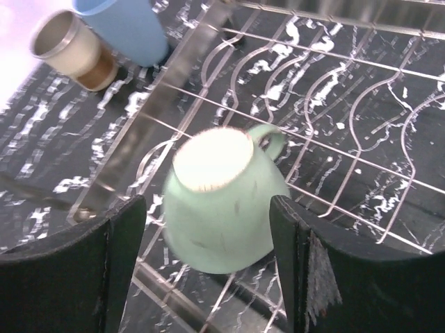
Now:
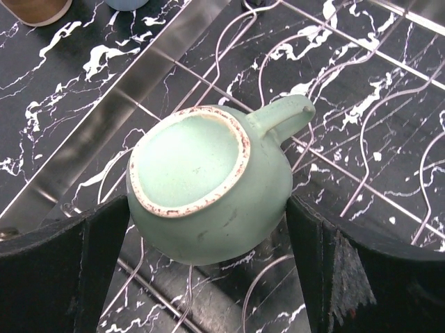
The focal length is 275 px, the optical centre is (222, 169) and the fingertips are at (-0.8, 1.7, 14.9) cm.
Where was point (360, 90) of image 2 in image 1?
[321, 80]
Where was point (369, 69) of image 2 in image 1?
[327, 62]
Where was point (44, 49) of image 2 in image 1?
[100, 103]
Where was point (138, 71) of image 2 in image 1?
[155, 100]
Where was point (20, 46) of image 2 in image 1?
[86, 104]
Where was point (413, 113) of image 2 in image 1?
[366, 88]
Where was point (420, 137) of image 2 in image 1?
[373, 104]
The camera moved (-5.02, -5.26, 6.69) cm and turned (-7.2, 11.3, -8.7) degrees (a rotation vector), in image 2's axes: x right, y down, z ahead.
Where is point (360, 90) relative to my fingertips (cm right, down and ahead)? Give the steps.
Same point in image 1: (321, 80)
Lens distortion: small
With the camera's turn undone = (321, 80) rotated by (7.2, -11.3, 8.7) degrees = (281, 58)
Disparity in x = 281 - 360 = -79 px
Pixels from centre = 281 - 222 = 59 px
Depth = (focal length × move right - pixels from centre × move ahead) / disparity = (275 × (-5.02) - 59 × 6.69) / (-79) = (-1380.5 - 394.71) / (-79) = -1775.21 / (-79) = 22.5 cm
Right of the camera = (x - centre x) × depth / focal length = (360 - 222) × 22.5 / 275 = 11.3 cm
Down from the camera = (y - centre y) × depth / focal length = (90 - 169) × 22.5 / 275 = -6.5 cm
Offset = (right, down, depth) - fingertips = (11.3, -6.5, 22.5) - (-0.8, 1.7, 14.9) = (12.1, -8.2, 7.6) cm
Between the fingers? no
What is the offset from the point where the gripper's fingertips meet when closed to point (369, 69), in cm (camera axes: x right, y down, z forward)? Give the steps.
Same point in image 1: (327, 62)
Lens distortion: small
With the camera's turn undone = (327, 62) rotated by (7.2, -11.3, 8.7) degrees = (290, 41)
Disparity in x = 290 - 369 = -79 px
Pixels from centre = 290 - 222 = 68 px
Depth = (focal length × move right - pixels from centre × move ahead) / disparity = (275 × (-5.02) - 68 × 6.69) / (-79) = (-1380.5 - 454.92) / (-79) = -1835.42 / (-79) = 23.2 cm
Right of the camera ≈ 12.5 cm
Down from the camera ≈ -8.6 cm
Offset = (right, down, depth) - fingertips = (12.5, -8.6, 23.2) - (-0.8, 1.7, 14.9) = (13.3, -10.3, 8.3) cm
Between the fingers? no
